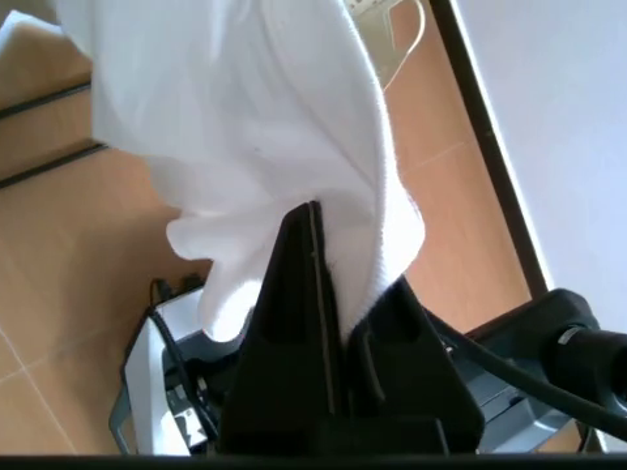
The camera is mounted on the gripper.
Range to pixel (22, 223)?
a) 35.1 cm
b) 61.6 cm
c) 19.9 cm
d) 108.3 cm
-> d
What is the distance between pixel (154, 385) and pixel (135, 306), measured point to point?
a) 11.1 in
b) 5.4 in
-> a
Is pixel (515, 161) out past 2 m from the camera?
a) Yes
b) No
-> b
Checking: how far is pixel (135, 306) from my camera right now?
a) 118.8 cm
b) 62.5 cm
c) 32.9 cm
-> a
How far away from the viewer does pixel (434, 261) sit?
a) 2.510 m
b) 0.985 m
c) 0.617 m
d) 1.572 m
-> d
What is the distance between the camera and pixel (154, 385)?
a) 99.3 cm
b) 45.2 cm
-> a
